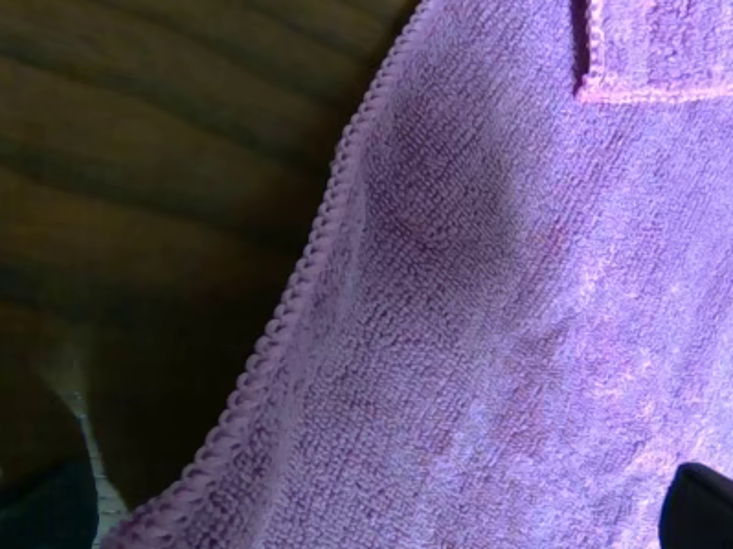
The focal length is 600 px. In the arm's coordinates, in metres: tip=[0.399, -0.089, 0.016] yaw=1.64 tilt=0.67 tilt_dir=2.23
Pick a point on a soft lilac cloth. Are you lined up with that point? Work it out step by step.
Soft lilac cloth: at (614, 291)
Spot straight below the gripper: (300, 444)
Error right in the image ~ 0.094 m
Error up in the image ~ 0.025 m
Image right, in the arm's axes = (cos(yaw), sin(yaw)) = (cos(1.64), sin(1.64)) = (-0.069, 0.998)
Image up, in the arm's axes = (-sin(yaw), cos(yaw)) = (-0.998, -0.069)
Move = error right * image right + error up * image up = 0.094 * (-0.069, 0.998) + 0.025 * (-0.998, -0.069) = (-0.031, 0.092) m
New position = tip + move = (0.399, -0.089) + (-0.031, 0.092) = (0.368, 0.003) m
Distance to move = sqrt((-0.031)**2 + 0.092**2) = 0.097 m
Lined up (within 0.02 m)? 0.097 >= 0.02, so no
